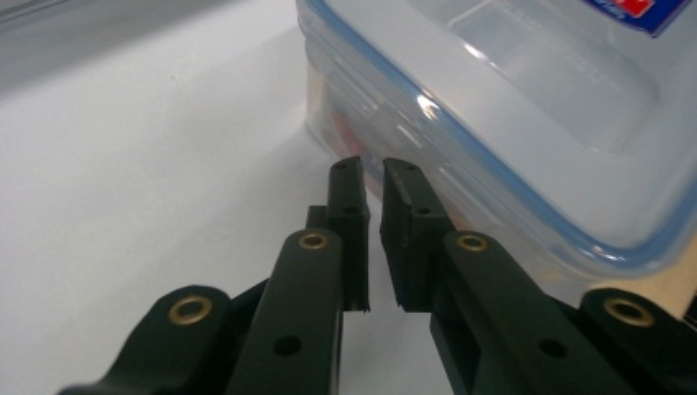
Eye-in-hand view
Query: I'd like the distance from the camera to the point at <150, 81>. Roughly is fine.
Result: About 6 in.
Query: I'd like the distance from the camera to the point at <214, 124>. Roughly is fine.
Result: About 6 in.
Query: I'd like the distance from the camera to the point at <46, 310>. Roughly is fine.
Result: About 5 in.
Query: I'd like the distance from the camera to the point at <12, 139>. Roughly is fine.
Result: About 5 in.
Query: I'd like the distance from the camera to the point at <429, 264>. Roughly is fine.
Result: About 3 in.
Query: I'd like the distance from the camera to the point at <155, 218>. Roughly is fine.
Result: About 5 in.
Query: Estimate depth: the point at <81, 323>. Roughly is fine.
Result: About 5 in.
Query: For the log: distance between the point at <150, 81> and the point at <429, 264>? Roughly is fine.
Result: About 6 in.
